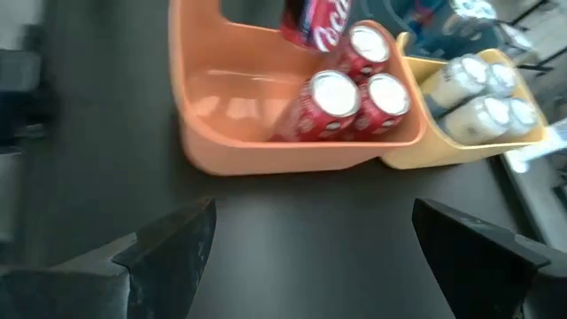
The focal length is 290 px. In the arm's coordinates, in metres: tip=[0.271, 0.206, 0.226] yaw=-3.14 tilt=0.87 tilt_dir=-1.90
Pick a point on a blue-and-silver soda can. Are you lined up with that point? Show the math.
Blue-and-silver soda can: at (457, 82)
Where the gripper would land if lowered straight down: (218, 265)
Error right in the picture: about 0.305 m
Error up in the picture: about 0.260 m
Picture right, in the arm's axes = (cos(yaw), sin(yaw)) = (cos(-3.14), sin(-3.14)) = (-1.000, -0.002)
Picture up, in the arm's axes = (-sin(yaw), cos(yaw)) = (0.002, -1.000)
Move = error right * picture right + error up * picture up = 0.305 * (-1.000, -0.002) + 0.260 * (0.002, -1.000) = (-0.304, -0.261) m
New position = tip + move = (0.271, 0.206) + (-0.304, -0.261) = (-0.033, -0.055) m
Distance to move = sqrt((-0.304)^2 + (-0.261)^2) = 0.401 m
Lined up (within 0.02 m)? 0.401 >= 0.02, so no
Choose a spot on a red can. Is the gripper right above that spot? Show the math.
Red can: at (317, 116)
Where the gripper would land if lowered straight down: (218, 265)
Error right in the picture: about 0.064 m
Error up in the picture: about 0.131 m
Picture right, in the arm's axes = (cos(yaw), sin(yaw)) = (cos(-3.14), sin(-3.14)) = (-1.000, -0.002)
Picture up, in the arm's axes = (-sin(yaw), cos(yaw)) = (0.002, -1.000)
Move = error right * picture right + error up * picture up = 0.064 * (-1.000, -0.002) + 0.131 * (0.002, -1.000) = (-0.064, -0.131) m
New position = tip + move = (0.271, 0.206) + (-0.064, -0.131) = (0.207, 0.075) m
Distance to move = sqrt((-0.064)^2 + (-0.131)^2) = 0.146 m
Lined up (within 0.02 m)? 0.146 >= 0.02, so no
